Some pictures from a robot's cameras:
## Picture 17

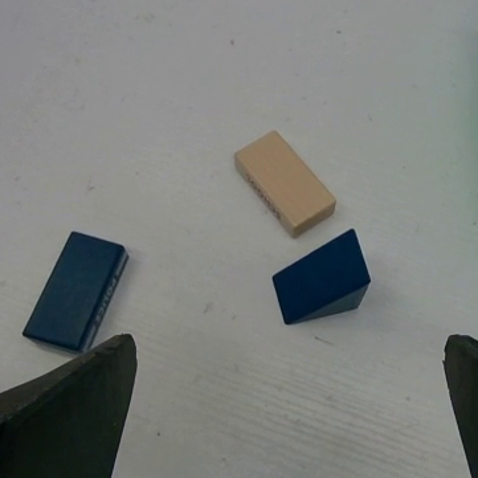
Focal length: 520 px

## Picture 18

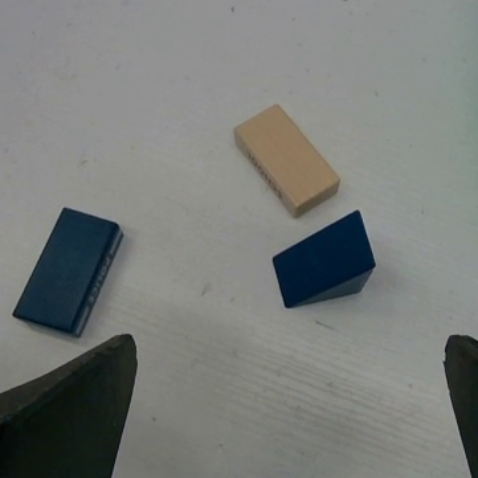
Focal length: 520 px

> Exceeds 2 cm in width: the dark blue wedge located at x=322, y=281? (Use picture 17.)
Yes
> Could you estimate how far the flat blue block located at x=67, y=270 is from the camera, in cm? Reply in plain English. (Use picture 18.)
About 24.8 cm.
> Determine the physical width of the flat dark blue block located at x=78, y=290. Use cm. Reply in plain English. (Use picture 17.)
I'd say 3.2 cm.
